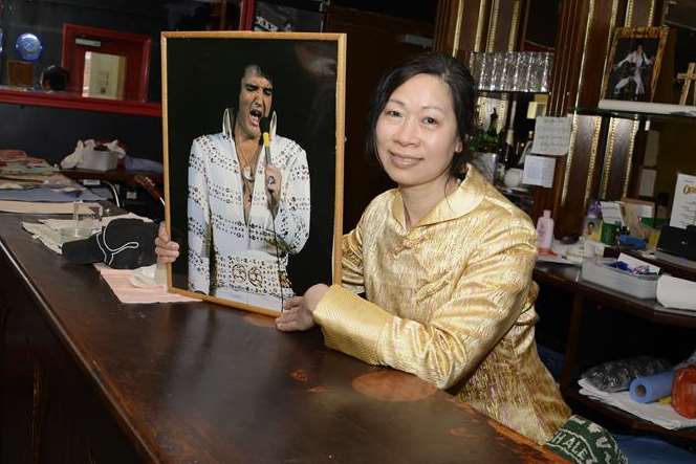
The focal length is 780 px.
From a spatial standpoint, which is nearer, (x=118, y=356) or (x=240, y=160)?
(x=118, y=356)

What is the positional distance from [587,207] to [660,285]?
102 centimetres

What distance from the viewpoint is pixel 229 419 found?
114 cm

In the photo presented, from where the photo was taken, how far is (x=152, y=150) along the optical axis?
6441mm

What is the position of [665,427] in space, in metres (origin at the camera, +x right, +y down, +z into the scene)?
(1.01, 0.62, 2.47)

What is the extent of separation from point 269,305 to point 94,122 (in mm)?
4838

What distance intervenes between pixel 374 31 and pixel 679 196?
343 centimetres

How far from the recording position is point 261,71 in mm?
1650

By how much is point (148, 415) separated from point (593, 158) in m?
2.85

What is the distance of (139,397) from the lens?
3.94 ft

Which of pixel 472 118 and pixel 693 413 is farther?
pixel 693 413

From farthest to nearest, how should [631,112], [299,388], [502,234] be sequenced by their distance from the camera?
[631,112] → [502,234] → [299,388]

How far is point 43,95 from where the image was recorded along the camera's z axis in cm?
579

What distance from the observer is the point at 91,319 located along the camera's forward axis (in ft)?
5.14

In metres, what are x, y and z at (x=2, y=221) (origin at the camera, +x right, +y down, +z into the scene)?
(-1.14, -0.03, 2.58)

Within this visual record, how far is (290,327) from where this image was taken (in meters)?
1.63

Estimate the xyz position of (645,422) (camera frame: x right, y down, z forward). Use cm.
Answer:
(97, 62, 254)

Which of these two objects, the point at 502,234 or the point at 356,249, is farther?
the point at 356,249

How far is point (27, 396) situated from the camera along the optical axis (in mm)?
2074

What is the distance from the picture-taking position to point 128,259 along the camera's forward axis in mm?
2035

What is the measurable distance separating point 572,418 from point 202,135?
999mm

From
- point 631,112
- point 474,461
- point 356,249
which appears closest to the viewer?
point 474,461

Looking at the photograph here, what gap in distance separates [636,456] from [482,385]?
1.27ft
